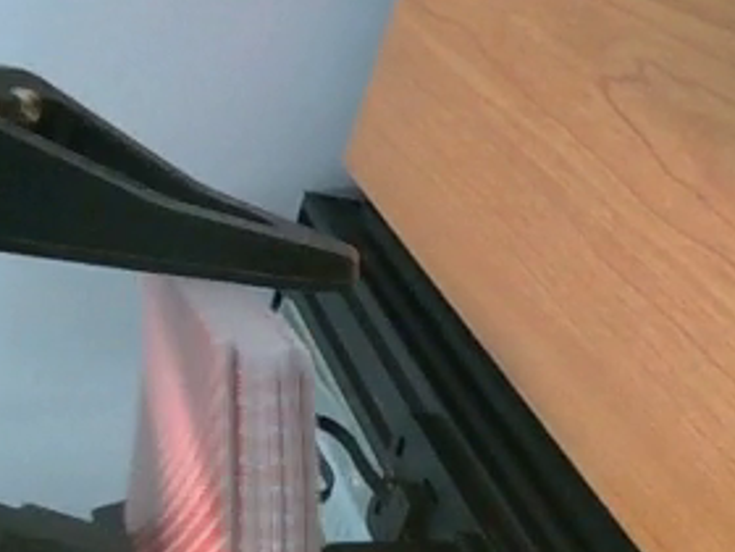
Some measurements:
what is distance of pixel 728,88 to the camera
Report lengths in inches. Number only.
12.5
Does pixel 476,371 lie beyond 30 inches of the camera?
no
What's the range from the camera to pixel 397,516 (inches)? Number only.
17.9
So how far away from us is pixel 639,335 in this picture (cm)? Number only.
34.1
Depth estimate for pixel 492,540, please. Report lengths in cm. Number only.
39.5
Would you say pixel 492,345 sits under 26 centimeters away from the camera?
no
